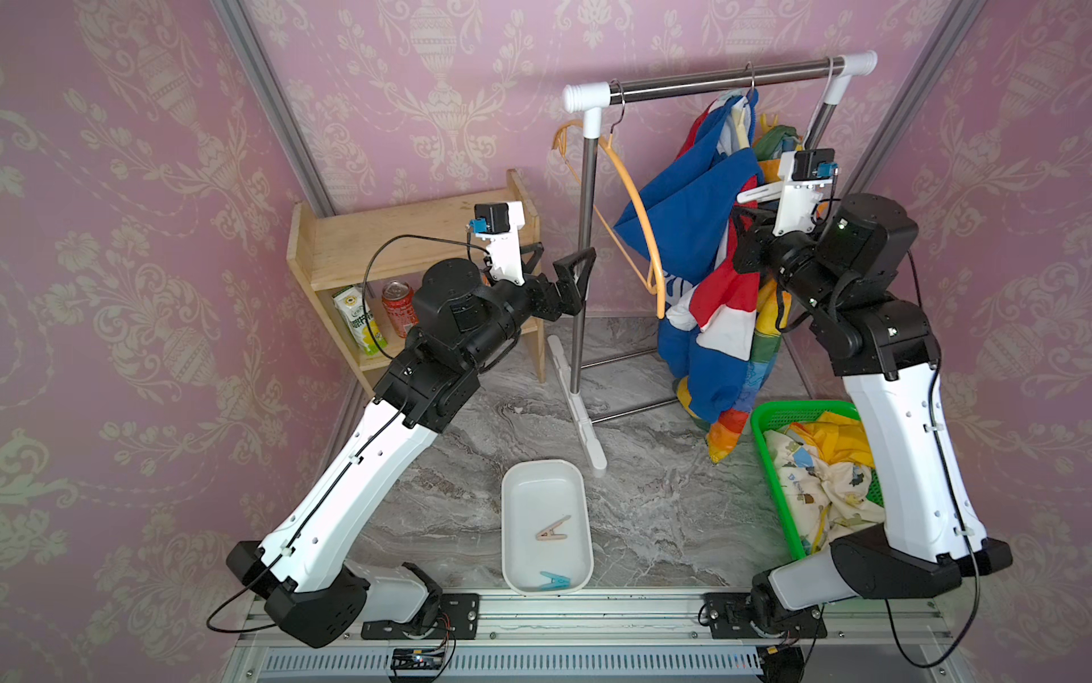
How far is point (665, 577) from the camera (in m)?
0.798
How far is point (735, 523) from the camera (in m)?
0.863
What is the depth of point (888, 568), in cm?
41.7
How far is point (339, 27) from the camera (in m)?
0.736
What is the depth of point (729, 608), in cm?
75.4
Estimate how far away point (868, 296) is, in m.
0.429
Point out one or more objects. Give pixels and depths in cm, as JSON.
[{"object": "white clothespin", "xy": [517, 530], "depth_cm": 85.2}, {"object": "pink clothespin", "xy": [547, 534], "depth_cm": 83.8}, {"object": "blue clothespin", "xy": [555, 582], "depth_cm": 78.8}, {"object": "white plastic tray", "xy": [547, 525], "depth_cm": 85.2}]
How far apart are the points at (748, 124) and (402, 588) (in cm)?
83.9
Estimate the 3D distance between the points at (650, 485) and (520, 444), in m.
0.302
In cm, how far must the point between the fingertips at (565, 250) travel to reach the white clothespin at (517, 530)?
57.8
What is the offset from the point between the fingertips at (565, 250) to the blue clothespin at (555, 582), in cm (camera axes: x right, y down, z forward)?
-1.3, 56.4, 22.6
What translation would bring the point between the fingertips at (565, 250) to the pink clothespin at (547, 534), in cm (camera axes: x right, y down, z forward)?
-2.9, 49.5, 27.6
